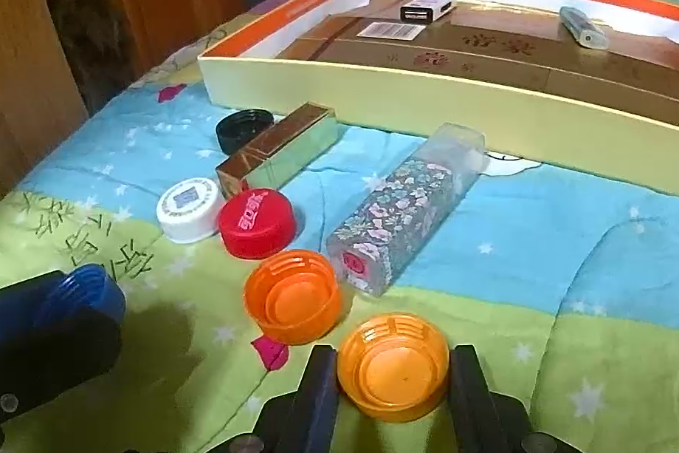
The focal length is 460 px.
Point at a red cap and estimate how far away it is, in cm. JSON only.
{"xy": [260, 221], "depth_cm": 16.4}
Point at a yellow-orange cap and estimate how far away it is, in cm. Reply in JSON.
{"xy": [393, 376], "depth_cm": 11.7}
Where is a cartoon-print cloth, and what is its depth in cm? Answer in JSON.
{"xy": [664, 290], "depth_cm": 14.2}
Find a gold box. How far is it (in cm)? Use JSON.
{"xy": [280, 153], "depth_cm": 18.9}
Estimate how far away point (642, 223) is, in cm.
16.5
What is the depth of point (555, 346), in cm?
13.2
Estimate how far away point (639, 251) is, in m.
0.155
